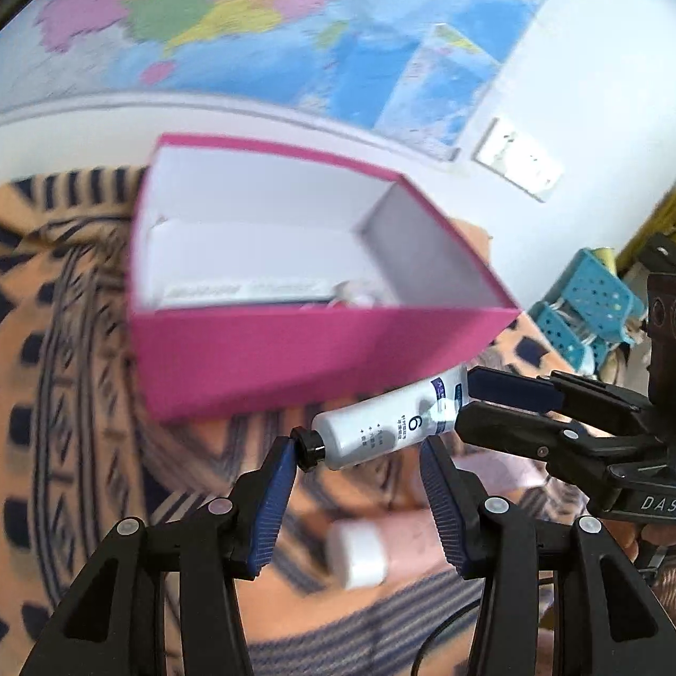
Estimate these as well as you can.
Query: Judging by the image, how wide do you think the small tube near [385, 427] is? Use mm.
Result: 25 millimetres.
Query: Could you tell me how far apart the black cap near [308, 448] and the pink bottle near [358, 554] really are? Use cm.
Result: 7.8 centimetres.
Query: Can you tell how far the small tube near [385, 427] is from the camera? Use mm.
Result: 135 millimetres.
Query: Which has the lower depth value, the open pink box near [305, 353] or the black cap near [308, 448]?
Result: The black cap.
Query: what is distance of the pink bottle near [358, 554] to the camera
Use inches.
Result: 5.8 inches.
